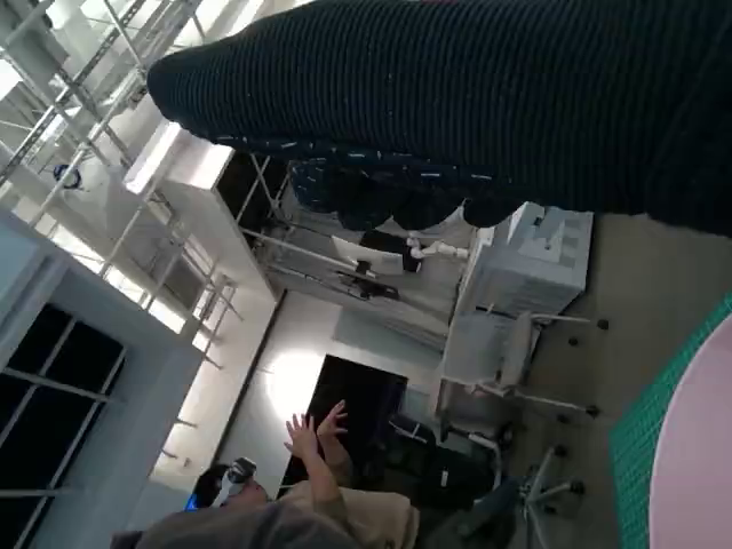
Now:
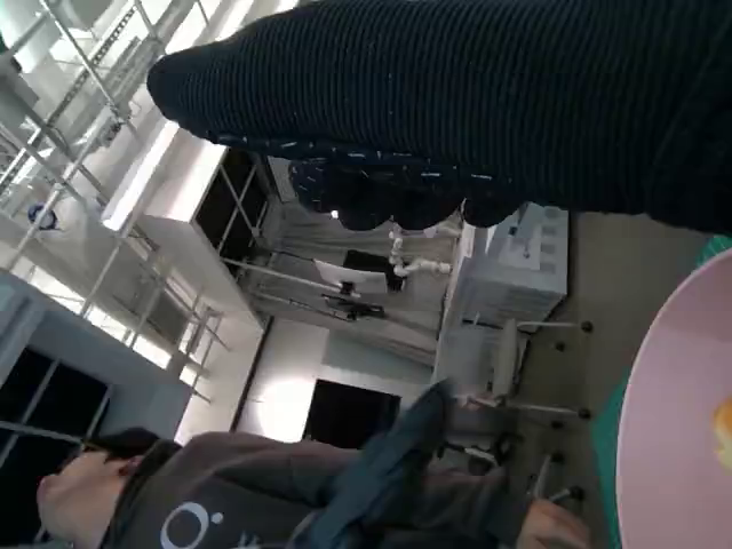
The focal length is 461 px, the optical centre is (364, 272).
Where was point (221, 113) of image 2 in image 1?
on the gripper
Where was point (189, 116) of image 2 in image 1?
on the gripper
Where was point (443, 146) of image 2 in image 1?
on the gripper
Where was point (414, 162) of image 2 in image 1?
on the gripper
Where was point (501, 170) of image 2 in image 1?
on the gripper
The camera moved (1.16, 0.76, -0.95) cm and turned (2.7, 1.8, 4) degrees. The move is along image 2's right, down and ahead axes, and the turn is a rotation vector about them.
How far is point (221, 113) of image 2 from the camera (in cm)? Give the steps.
Same point in image 1: it moves with the camera, so can't triangulate
Depth: about 8.8 cm
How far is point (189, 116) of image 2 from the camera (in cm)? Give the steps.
Same point in image 1: it moves with the camera, so can't triangulate
Depth: about 9.1 cm
